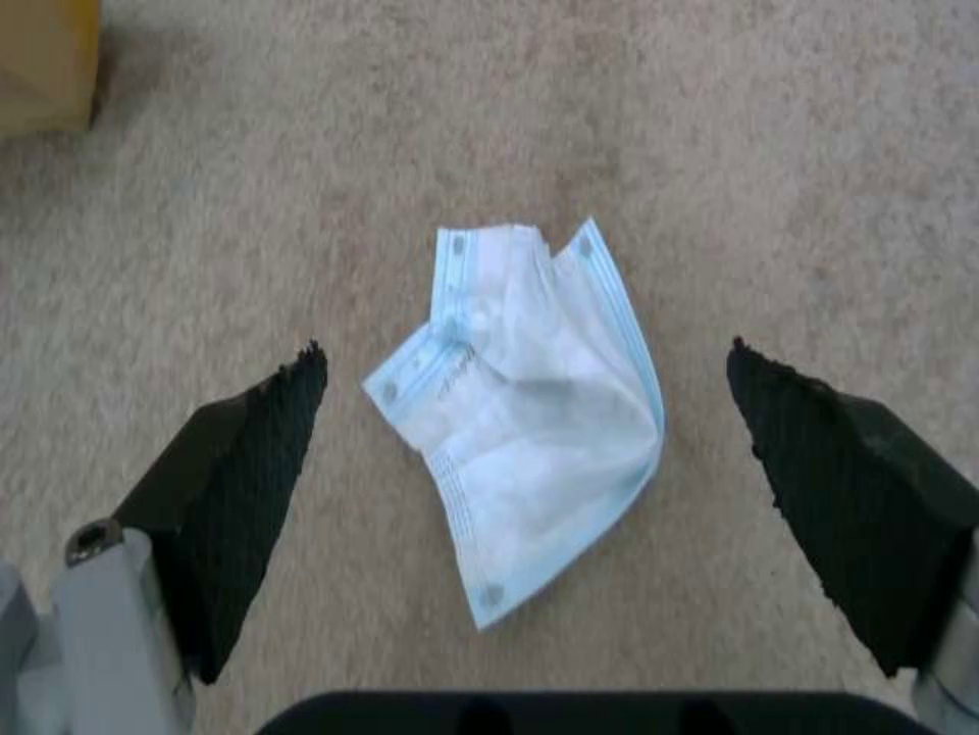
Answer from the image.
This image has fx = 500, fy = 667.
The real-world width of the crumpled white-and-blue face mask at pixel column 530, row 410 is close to 93mm.
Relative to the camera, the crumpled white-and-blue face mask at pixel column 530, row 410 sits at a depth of 183mm.
